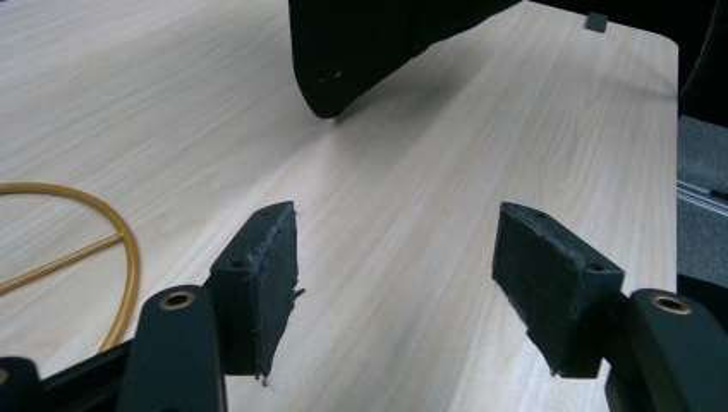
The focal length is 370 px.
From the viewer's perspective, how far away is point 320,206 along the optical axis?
0.21m

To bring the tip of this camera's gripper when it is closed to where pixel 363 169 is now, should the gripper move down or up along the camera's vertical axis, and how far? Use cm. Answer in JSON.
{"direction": "up", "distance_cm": 3.0}

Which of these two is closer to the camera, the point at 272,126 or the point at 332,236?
the point at 332,236

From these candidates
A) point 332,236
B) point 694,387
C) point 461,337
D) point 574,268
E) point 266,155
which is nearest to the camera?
point 694,387

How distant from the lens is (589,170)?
25.0cm

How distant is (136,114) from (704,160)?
5.952 ft

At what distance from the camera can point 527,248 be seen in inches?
3.33

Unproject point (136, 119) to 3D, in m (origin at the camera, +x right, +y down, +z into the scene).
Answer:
(-0.156, -0.059, 0.255)

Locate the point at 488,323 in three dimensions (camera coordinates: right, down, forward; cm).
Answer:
(5.9, 5.6, 17.4)

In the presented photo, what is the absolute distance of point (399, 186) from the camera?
0.752 ft

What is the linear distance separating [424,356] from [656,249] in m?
0.15

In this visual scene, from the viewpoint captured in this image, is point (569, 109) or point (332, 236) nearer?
point (332, 236)

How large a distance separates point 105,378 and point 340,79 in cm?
20.5

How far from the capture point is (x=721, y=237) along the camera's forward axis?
3.670 feet

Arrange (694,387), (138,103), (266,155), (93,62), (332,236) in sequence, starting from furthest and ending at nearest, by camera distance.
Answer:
(93,62), (138,103), (266,155), (332,236), (694,387)

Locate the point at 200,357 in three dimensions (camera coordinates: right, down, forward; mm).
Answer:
(-24, 22, 54)

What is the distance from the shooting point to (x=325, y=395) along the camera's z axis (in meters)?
0.15

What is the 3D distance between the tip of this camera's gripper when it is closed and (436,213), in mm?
109

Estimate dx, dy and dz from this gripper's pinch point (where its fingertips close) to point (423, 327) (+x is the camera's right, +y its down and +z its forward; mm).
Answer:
(17, 49, 58)

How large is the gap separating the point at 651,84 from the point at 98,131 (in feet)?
1.47

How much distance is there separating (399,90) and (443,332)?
0.20 m

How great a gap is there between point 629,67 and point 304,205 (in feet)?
1.13

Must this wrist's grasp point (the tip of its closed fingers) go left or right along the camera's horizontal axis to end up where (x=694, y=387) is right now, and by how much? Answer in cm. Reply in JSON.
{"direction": "right", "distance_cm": 3.2}

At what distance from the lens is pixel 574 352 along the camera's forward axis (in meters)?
0.07

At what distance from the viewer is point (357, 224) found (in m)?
0.21

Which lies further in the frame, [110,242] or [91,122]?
[91,122]

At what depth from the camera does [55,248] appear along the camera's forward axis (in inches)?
7.31
